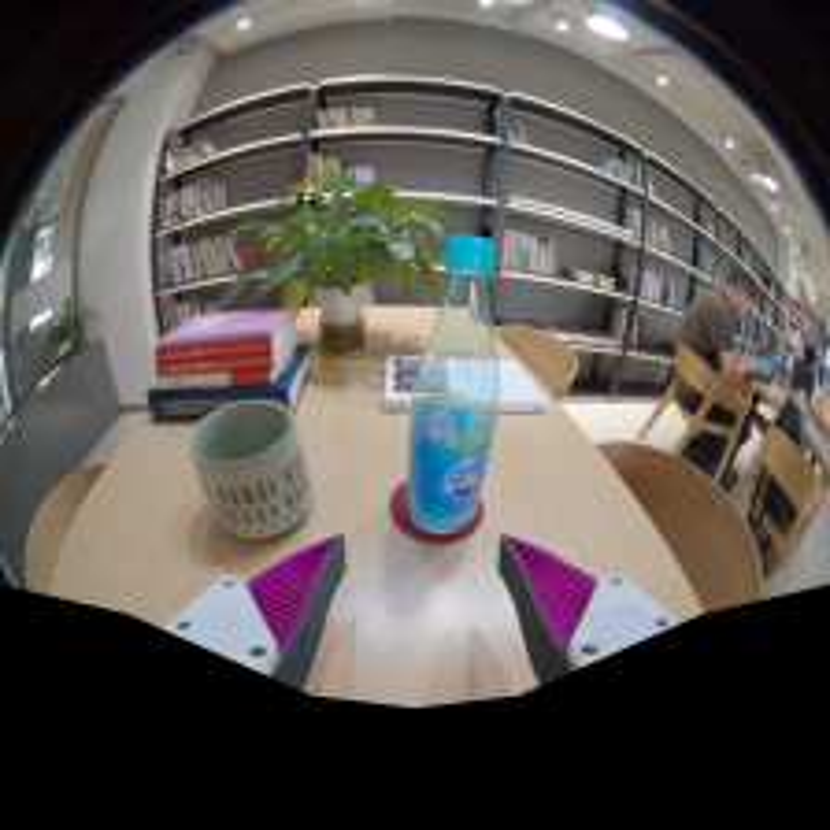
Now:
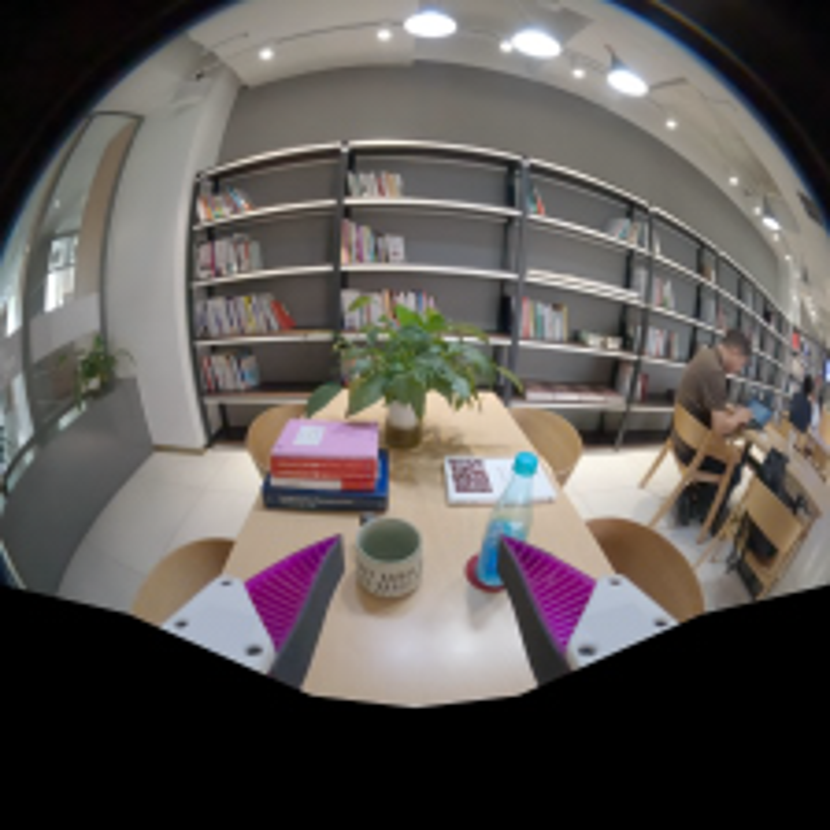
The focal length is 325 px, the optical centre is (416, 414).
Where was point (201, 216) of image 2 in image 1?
[169, 168]
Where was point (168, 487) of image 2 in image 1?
[131, 445]
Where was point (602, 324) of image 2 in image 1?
[593, 263]
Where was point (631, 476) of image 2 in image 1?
[629, 426]
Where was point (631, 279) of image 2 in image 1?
[625, 219]
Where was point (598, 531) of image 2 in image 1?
[615, 459]
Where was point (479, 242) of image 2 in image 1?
[457, 173]
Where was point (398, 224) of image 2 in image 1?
[369, 156]
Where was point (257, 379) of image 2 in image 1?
hidden
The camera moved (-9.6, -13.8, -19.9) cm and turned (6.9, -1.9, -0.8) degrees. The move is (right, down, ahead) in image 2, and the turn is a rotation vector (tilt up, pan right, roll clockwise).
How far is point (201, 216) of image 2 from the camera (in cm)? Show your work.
Match in image 1: (169, 168)
Lens distortion: too large to triangulate
Depth ~ 149.4 cm
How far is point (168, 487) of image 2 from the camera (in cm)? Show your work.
Match in image 1: (131, 445)
Lens distortion: too large to triangulate
Depth ~ 163.2 cm
